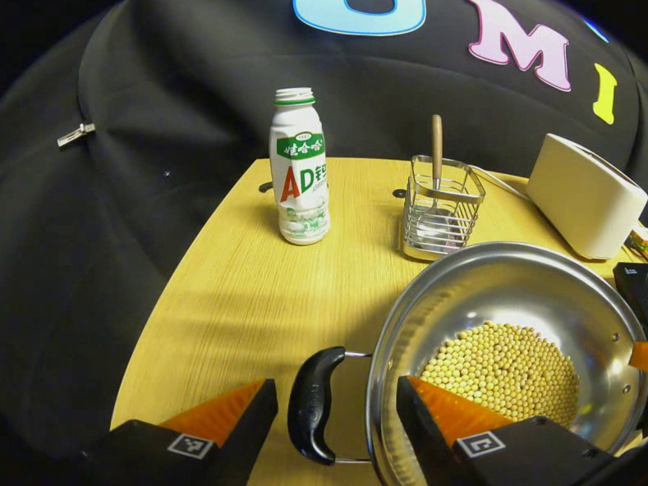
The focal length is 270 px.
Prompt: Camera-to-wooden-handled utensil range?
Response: 11.4 inches

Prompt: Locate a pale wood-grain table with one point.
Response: 236,291

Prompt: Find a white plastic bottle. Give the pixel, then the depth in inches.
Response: 299,168, 9.4 inches

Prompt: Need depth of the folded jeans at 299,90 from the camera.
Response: Not in this picture

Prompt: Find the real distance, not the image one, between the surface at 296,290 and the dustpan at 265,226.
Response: Not found

